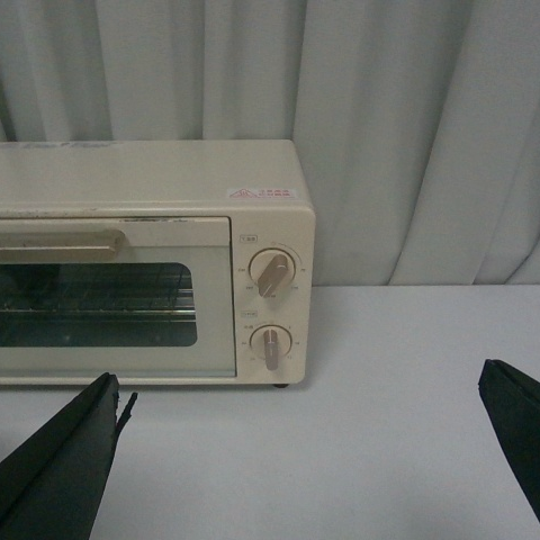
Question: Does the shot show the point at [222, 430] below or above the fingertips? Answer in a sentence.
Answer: The point at [222, 430] appears below the fingertips in the shot.

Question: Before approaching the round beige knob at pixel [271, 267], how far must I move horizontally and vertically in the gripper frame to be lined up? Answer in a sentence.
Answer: The in-plane displacement from the gripper axis to the round beige knob at pixel [271, 267] amounts to 1.1cm to the right and 9.9cm down.

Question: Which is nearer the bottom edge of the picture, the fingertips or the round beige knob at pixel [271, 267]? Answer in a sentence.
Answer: The fingertips are nearer the bottom of the picture than the round beige knob at pixel [271, 267].

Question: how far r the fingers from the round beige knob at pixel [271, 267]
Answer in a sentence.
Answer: The distance from the fingertips to the round beige knob at pixel [271, 267] is 24.9cm.

